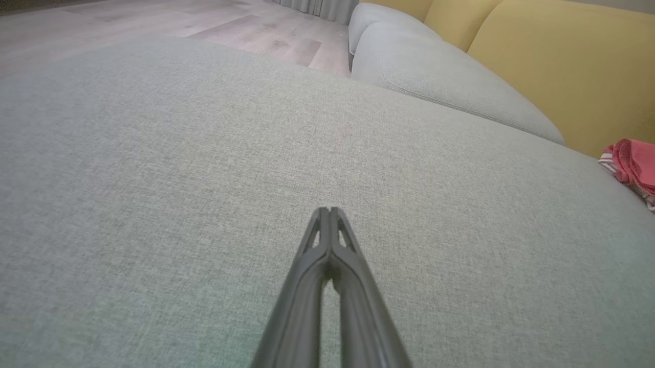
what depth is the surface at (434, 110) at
0.363 m

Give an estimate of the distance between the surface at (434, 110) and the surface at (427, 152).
0.148 m

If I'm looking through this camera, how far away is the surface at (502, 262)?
0.177 m

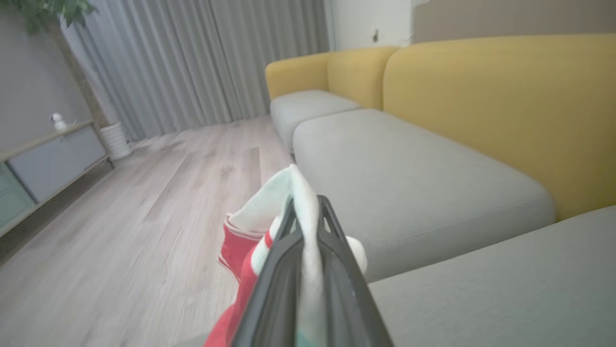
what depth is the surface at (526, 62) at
0.648 m

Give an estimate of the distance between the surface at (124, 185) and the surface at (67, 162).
0.431 m

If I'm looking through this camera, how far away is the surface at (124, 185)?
1.913 m

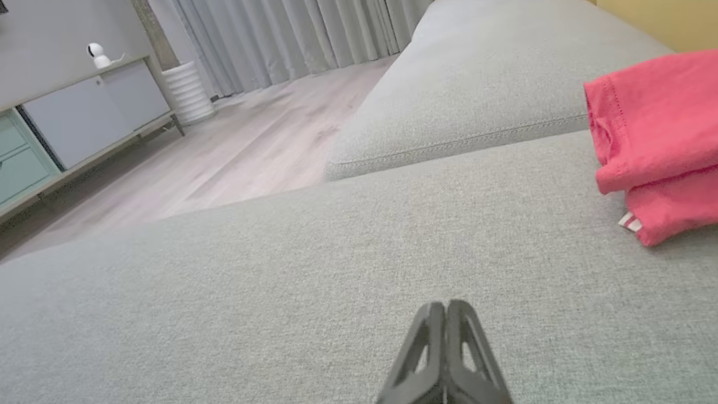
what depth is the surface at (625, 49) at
0.640 m

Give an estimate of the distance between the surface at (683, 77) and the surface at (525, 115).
0.317 m

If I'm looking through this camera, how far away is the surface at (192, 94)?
3.451 m

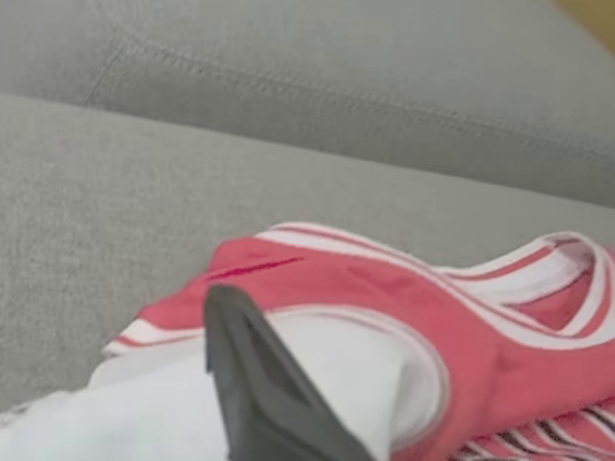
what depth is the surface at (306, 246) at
0.228 m

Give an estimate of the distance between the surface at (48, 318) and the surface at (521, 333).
0.140 m

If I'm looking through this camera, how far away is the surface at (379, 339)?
0.141 m

